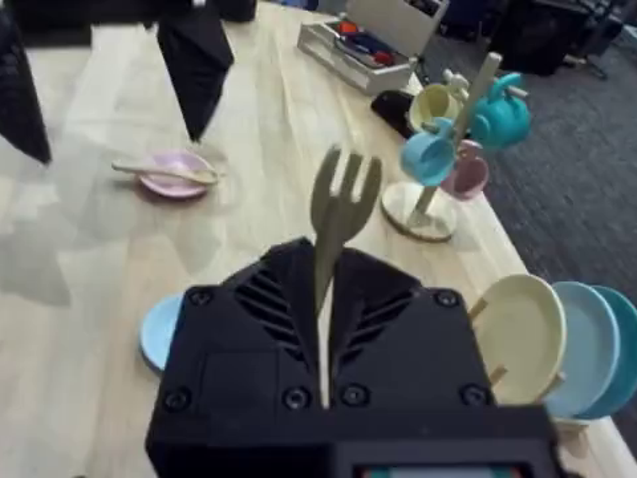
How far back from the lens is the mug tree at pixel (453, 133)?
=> About 51.5 centimeters.
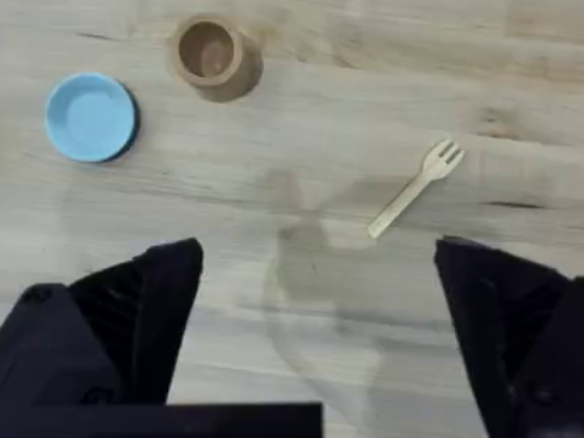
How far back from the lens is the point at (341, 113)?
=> About 45.9 centimeters.
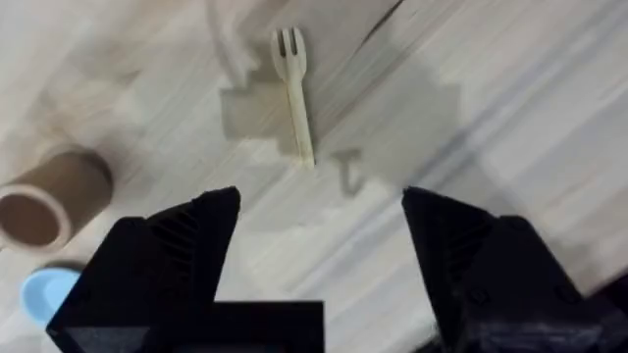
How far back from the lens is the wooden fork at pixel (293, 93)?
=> About 27.8 centimeters.
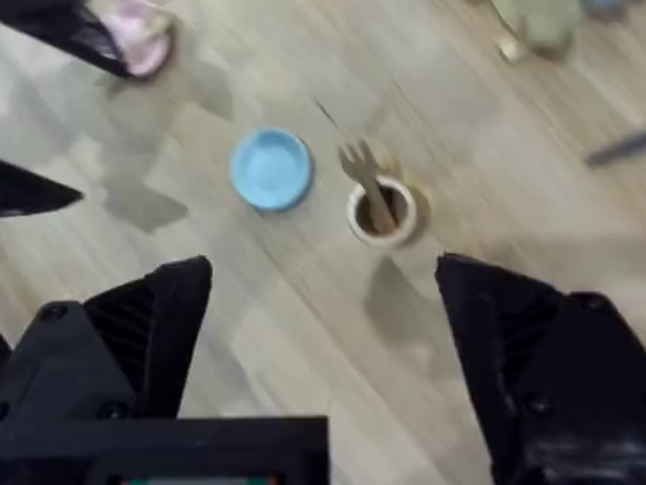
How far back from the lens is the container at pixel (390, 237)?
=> About 39.9 centimeters.
